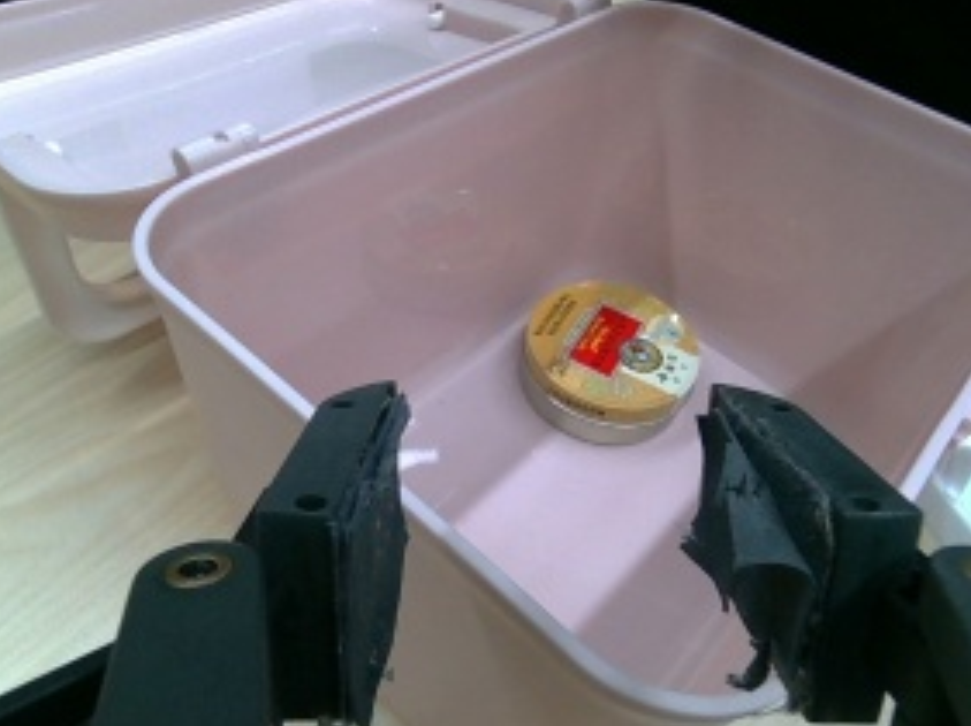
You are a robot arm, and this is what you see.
Q1. Give your best guess for how wide the round gold tin at pixel (609, 347) is. Roughly is fine. Spell it out.
A1. seven centimetres

Q2. distance camera the round gold tin at pixel (609, 347)
Roughly is fine. Spell it out.
A2. twenty-nine centimetres

